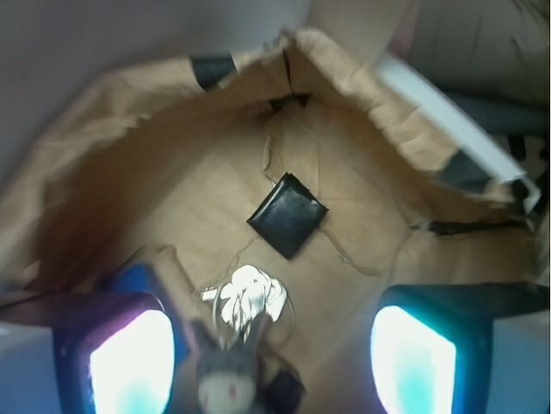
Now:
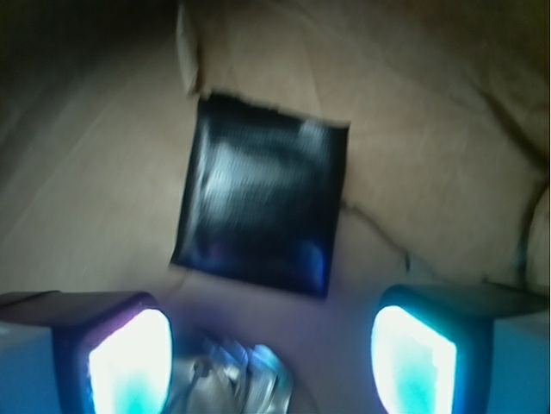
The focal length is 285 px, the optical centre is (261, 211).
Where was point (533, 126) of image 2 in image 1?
[408, 210]
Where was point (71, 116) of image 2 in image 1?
[206, 164]
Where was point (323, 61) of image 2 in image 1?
[324, 161]
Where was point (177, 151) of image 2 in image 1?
[252, 191]
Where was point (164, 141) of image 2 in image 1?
[247, 185]
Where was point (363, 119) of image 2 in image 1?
[336, 192]
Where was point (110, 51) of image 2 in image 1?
[228, 136]
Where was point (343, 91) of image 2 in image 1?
[330, 177]
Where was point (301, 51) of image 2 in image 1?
[315, 154]
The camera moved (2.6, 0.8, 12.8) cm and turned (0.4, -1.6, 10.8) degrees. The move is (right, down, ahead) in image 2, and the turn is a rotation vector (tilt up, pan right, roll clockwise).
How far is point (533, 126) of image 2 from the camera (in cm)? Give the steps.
Same point in image 1: (408, 210)
Lens distortion: too large to triangulate
Depth ~ 8.5 cm
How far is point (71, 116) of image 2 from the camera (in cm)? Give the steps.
Same point in image 1: (206, 164)
Lens distortion: too large to triangulate
Depth ~ 10.0 cm
